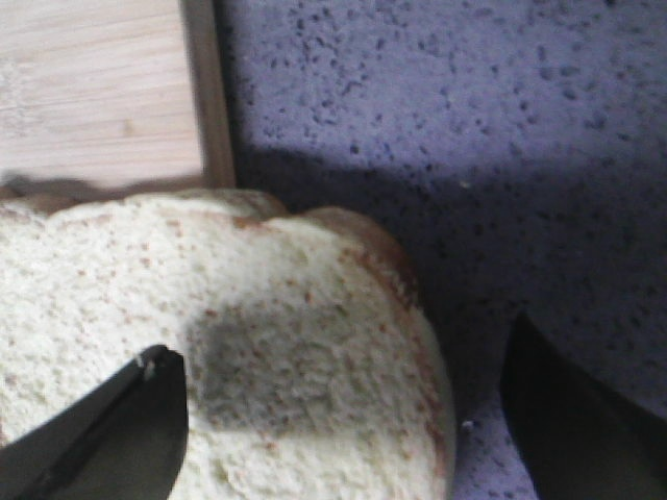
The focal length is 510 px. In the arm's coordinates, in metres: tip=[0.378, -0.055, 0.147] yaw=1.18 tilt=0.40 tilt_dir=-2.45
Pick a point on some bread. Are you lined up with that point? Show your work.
Bread: pixel (318, 388)
Where the gripper would land: (348, 372)
Error right in the image ≈ -0.008 m
Error up in the image ≈ -0.004 m
Image right, in the arm's axes = (cos(yaw), sin(yaw)) = (cos(1.18), sin(1.18)) = (0.381, 0.925)
Image up, in the arm's axes = (-sin(yaw), cos(yaw)) = (-0.925, 0.381)
Move = error right × image right + error up × image up = -0.008 × (0.381, 0.925) + (-0.004) × (-0.925, 0.381) = (0.001, -0.009) m
Target = tip + move = (0.378, -0.055) + (0.001, -0.009) = (0.379, -0.064) m
Length of the move = √(0.001² + (-0.009)²) = 0.009 m
Lined up (within 0.02 m)? 0.009 < 0.02, so yes
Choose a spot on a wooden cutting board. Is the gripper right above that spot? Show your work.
Wooden cutting board: pixel (112, 96)
Where the gripper would land: (348, 372)
Error right in the image ≈ -0.073 m
Error up in the image ≈ 0.069 m
Image right, in the arm's axes = (cos(yaw), sin(yaw)) = (cos(1.18), sin(1.18)) = (0.381, 0.925)
Image up, in the arm's axes = (-sin(yaw), cos(yaw)) = (-0.925, 0.381)
Move = error right × image right + error up × image up = -0.073 × (0.381, 0.925) + 0.069 × (-0.925, 0.381) = (-0.092, -0.041) m
Target = tip + move = (0.378, -0.055) + (-0.092, -0.041) = (0.286, -0.096) m
Length of the move = √((-0.092)² + (-0.041)²) = 0.101 m
Lined up (within 0.02 m)? 0.101 ≥ 0.02, so no
